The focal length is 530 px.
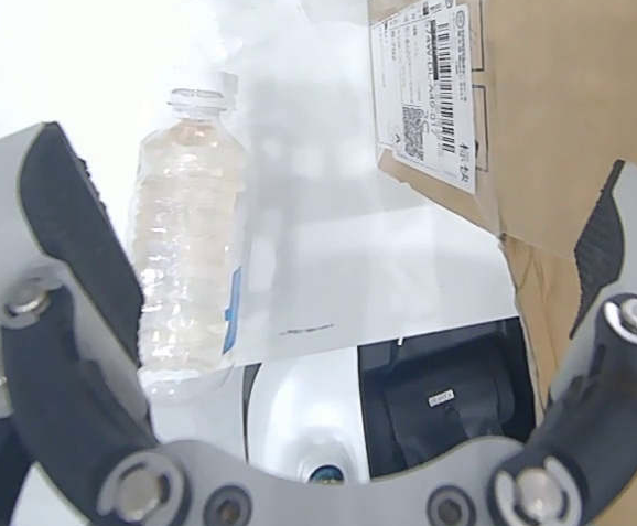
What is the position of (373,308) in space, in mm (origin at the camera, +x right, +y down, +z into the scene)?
(38, 31, 382)

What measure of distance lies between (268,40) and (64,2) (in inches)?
4.59

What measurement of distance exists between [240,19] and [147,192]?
0.116 m

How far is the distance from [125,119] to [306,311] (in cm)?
17.1

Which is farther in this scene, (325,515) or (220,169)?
(220,169)

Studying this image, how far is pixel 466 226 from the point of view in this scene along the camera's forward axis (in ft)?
1.227

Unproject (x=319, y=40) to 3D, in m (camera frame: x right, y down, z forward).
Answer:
(0.000, -0.136, 0.309)

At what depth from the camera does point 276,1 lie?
0.296m

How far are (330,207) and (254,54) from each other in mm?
110

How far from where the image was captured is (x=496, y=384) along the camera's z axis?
2.795 ft

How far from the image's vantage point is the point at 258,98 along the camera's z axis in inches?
12.43

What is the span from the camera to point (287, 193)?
0.341m

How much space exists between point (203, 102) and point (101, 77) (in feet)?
0.239

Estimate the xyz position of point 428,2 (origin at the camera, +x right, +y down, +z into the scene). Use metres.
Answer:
(0.047, -0.109, 0.206)

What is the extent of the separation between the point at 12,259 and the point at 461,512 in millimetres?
77

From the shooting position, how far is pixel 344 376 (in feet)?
2.400

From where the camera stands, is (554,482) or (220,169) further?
(220,169)

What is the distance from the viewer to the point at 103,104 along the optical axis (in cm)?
30.0

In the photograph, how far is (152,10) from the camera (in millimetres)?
286

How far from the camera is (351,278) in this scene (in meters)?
0.371
